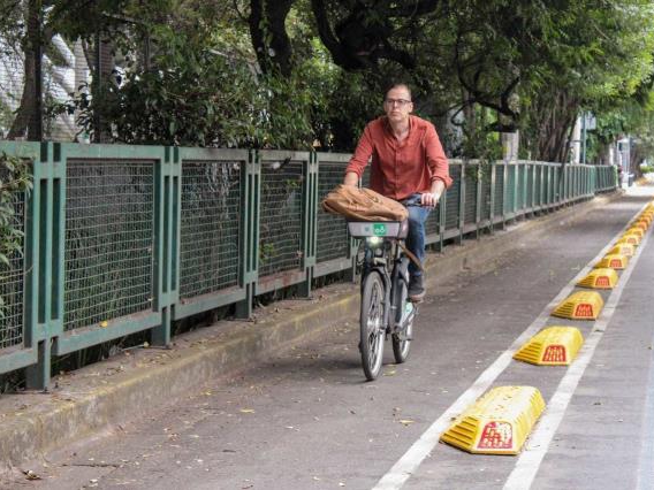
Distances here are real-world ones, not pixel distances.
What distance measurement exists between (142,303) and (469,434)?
106 inches

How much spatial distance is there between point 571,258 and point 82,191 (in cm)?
1427

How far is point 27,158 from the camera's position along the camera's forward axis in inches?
258

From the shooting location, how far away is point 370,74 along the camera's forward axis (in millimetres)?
16188

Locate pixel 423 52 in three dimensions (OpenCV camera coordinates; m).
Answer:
(1.46, -2.94, 18.64)

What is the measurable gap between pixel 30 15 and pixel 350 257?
4717 millimetres

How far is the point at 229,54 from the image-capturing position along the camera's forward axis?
13.0m

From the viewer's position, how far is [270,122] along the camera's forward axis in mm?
10679

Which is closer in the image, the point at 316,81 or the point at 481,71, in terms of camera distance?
the point at 316,81

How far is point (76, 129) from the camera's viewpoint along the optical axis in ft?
46.0

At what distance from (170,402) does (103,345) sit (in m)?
0.64

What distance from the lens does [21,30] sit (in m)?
15.2

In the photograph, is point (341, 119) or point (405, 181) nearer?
point (405, 181)

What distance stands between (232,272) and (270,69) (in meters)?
2.68

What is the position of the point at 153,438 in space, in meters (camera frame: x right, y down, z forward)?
(-0.98, 1.10, 6.91)

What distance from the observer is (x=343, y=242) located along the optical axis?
13313 mm

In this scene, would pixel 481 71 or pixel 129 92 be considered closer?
pixel 129 92

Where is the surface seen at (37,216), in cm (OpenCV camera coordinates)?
(-159, -16, 673)

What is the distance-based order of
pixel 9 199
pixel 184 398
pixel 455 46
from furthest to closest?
pixel 455 46
pixel 184 398
pixel 9 199

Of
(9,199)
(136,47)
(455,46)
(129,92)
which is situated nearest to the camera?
(9,199)

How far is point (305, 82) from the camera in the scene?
13.7 m

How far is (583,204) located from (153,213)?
116 feet

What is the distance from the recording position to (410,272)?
923cm
